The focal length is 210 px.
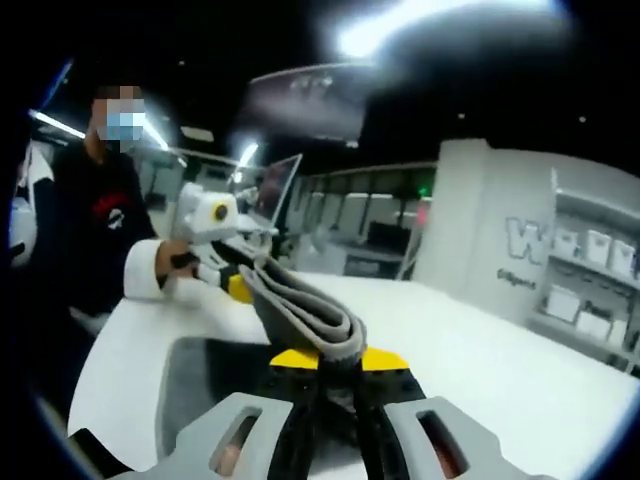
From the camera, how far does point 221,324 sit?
0.292 metres

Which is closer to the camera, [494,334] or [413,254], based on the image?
[494,334]

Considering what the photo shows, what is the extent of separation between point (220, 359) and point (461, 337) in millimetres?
542

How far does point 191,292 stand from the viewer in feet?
1.147

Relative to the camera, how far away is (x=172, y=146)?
3192 mm

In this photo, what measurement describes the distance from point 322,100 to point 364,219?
4093 mm

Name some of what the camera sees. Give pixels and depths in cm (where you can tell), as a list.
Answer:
- bench (479,360): 32.8 cm
- towel (301,305)

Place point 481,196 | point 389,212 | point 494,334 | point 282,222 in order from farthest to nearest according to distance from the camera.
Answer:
point 389,212, point 481,196, point 282,222, point 494,334

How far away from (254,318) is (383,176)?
4.447 m

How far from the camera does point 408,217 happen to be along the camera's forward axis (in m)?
3.765

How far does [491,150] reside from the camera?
6.656 ft

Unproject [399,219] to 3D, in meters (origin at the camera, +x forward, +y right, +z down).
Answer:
(3.915, 1.270, -0.532)

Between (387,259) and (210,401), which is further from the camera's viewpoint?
(387,259)

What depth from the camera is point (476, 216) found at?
7.288 ft

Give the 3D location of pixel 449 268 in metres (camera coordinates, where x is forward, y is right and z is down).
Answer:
(2.467, 1.518, 0.279)

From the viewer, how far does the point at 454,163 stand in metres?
2.452

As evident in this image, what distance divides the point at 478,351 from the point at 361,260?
2.064 m

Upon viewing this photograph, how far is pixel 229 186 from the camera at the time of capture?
430.9cm
